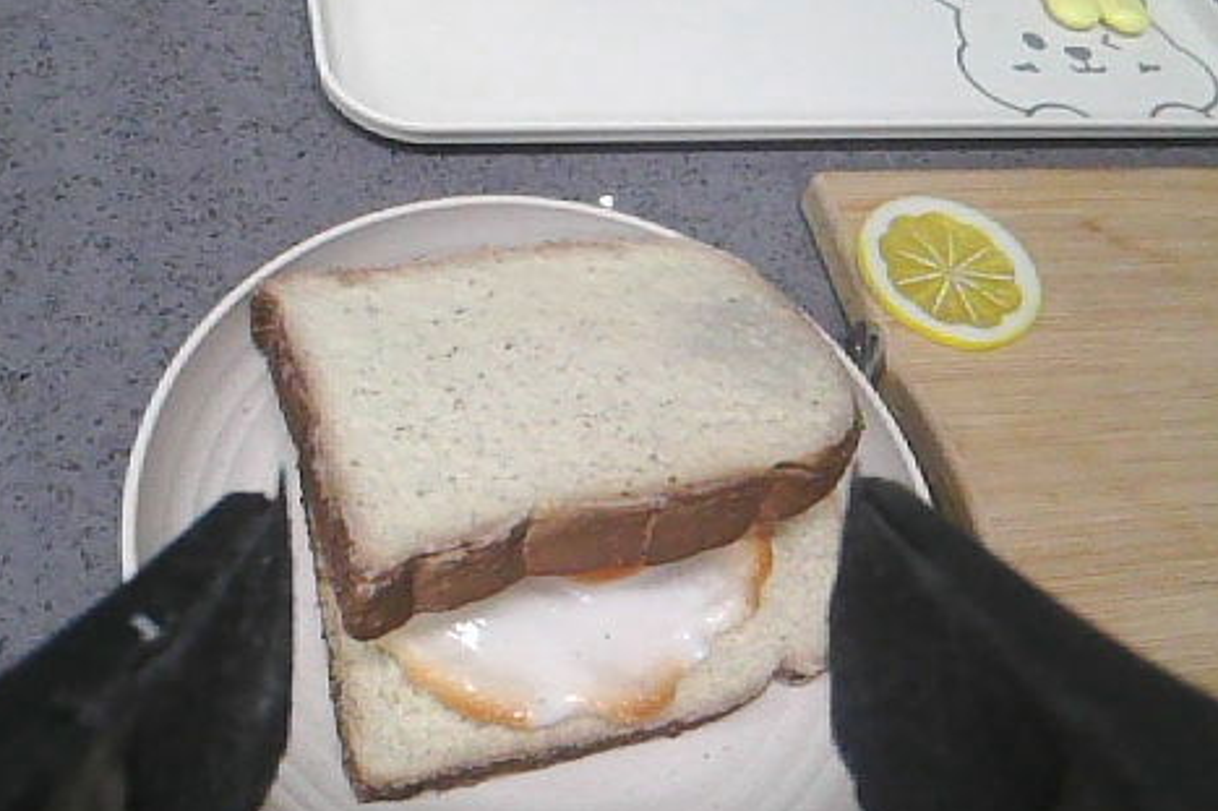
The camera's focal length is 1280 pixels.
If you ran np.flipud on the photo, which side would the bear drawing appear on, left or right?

right

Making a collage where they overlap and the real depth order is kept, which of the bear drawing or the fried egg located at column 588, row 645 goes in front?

the fried egg

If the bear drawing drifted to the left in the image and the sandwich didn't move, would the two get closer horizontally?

yes

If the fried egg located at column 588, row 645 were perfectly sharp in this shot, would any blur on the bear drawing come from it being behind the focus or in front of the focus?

behind the focus

